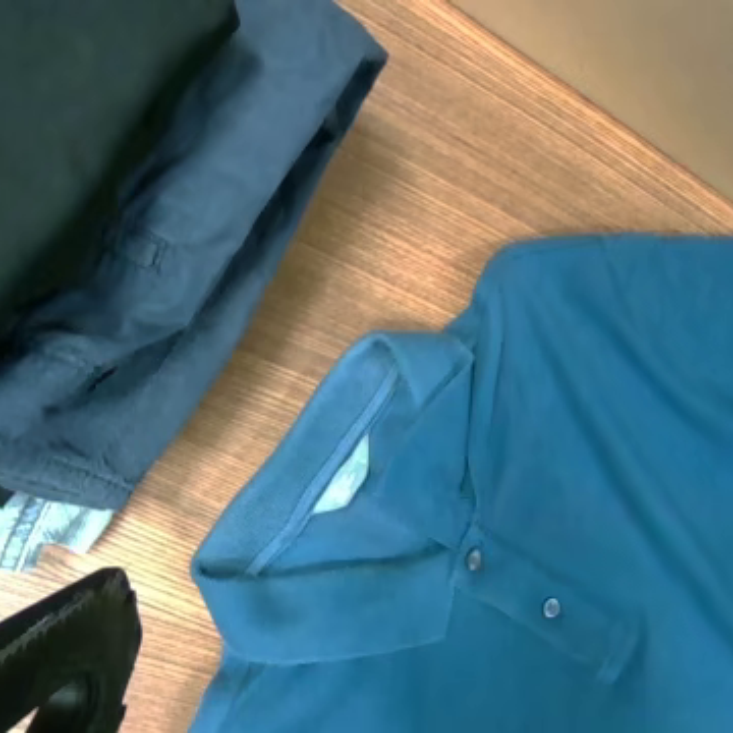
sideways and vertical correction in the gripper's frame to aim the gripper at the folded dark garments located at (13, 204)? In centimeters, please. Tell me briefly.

Shift 14.3 centimetres to the left and 2.7 centimetres up.

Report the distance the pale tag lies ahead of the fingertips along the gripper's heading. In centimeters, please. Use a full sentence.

Projected onto the approach axis, the distance from the fingertips to the pale tag comes to 22.5 centimetres.

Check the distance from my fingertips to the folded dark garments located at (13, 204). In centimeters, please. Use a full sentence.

The folded dark garments are located 20.2 centimetres from the end effector's fingertips.

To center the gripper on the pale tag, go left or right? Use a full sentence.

To center on the pale tag, the arm must translate left.

